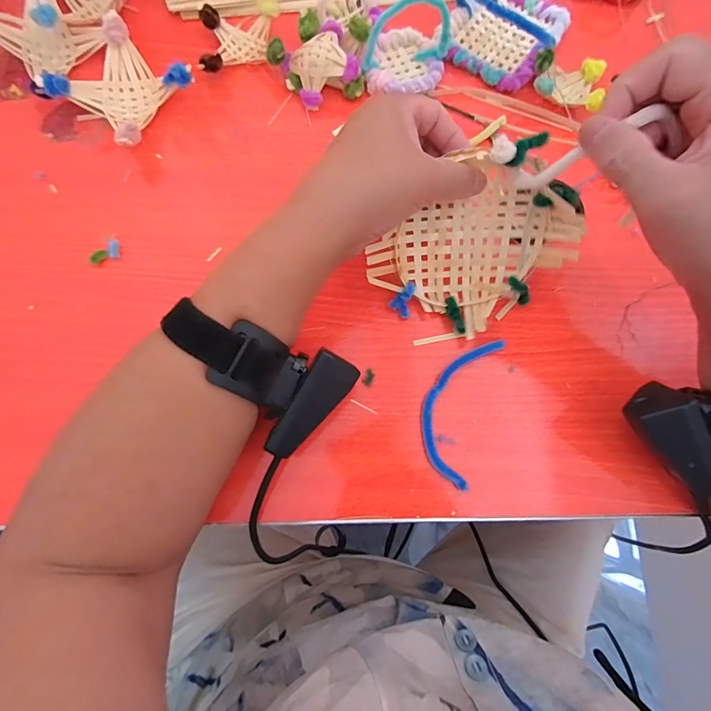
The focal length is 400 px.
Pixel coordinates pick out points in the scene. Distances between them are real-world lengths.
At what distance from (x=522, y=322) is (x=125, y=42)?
385mm

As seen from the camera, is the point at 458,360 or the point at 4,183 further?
the point at 4,183

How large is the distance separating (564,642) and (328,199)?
49.3cm

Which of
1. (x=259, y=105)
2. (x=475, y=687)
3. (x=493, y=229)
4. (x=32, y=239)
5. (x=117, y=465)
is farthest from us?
(x=259, y=105)

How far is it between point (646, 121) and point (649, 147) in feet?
0.097

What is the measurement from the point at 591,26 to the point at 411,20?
186 millimetres

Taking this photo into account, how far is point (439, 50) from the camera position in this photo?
33.8 cm

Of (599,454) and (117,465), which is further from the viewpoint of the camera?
(599,454)

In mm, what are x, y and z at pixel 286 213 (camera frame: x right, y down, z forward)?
(-35, -72, 202)

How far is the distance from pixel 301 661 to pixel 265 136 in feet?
1.295

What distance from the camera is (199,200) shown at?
31.3cm

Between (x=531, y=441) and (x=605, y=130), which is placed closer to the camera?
(x=605, y=130)

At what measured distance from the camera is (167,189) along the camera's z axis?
31.6 cm

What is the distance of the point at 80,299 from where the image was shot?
0.293 m

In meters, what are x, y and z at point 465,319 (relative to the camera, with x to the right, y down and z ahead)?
(0.079, -0.026, 0.287)

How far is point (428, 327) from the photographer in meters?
0.296

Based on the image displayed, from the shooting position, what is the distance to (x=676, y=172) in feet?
0.577

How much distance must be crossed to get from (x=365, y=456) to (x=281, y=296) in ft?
0.422

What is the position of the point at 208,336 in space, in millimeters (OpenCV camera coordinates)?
(-74, -10, 200)

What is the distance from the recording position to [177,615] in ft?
1.360

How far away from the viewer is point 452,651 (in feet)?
0.732

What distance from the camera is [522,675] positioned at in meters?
0.211

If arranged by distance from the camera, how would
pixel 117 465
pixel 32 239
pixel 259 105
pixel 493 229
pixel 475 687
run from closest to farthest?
pixel 117 465, pixel 475 687, pixel 493 229, pixel 32 239, pixel 259 105
